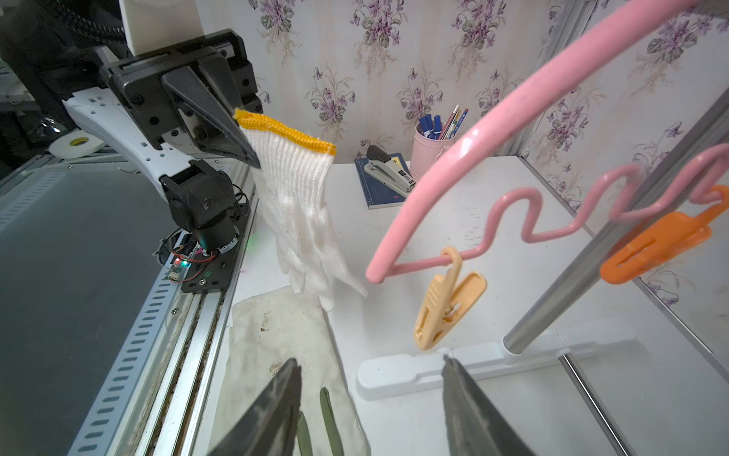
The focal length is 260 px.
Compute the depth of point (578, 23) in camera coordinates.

It's roughly 57.0 centimetres from the lens.

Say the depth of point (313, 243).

The depth is 20.7 centimetres.

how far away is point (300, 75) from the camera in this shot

It's roughly 60.6 centimetres from the lens.

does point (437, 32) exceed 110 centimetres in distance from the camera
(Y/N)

N.

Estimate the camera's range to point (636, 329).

Its depth is about 39.9 centimetres.

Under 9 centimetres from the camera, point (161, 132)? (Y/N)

N.

